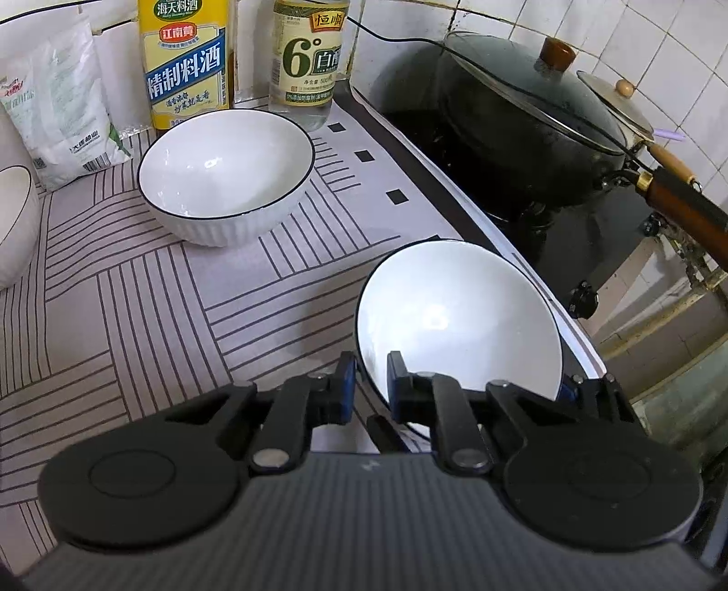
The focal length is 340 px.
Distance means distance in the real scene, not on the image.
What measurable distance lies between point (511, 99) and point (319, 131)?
0.193 metres

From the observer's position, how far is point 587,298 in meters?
0.367

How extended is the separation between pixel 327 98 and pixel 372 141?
0.212 ft

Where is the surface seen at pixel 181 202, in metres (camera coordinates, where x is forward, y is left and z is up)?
(0.218, 0.134, 0.058)

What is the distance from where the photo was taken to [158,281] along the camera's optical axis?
203 millimetres

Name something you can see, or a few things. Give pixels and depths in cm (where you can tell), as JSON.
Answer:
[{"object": "white bag", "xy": [55, 105]}, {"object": "black lidded wok", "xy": [533, 127], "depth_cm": 26.2}]

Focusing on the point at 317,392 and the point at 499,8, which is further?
the point at 499,8

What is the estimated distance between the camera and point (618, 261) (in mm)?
492

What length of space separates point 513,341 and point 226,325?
17.4cm

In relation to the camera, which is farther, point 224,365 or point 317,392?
point 224,365

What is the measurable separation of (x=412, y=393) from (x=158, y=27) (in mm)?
284

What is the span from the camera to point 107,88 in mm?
218

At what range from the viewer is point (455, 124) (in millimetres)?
330

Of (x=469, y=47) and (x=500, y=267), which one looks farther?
(x=469, y=47)

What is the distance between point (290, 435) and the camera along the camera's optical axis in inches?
2.64

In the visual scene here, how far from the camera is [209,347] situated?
0.190 meters

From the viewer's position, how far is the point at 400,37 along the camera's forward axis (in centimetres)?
36.6

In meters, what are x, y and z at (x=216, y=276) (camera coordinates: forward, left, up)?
(0.216, 0.101, 0.004)
